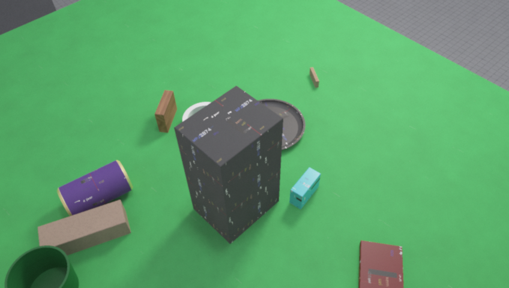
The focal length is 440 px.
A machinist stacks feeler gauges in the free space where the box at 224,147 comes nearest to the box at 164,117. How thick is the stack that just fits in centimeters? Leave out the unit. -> 19
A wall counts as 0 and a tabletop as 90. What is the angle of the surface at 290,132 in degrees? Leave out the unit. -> 90
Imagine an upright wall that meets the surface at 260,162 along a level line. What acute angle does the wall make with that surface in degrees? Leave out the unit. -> 0
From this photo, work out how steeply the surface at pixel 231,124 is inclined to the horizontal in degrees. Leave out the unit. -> 0
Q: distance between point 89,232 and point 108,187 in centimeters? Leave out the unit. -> 9
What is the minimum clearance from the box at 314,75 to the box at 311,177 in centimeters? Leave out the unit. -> 27
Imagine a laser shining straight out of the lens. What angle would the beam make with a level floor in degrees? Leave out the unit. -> 51
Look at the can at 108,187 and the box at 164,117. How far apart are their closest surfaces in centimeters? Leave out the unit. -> 13
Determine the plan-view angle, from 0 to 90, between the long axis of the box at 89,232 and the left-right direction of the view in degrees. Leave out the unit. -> 22
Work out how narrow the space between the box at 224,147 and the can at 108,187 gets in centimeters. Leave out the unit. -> 12
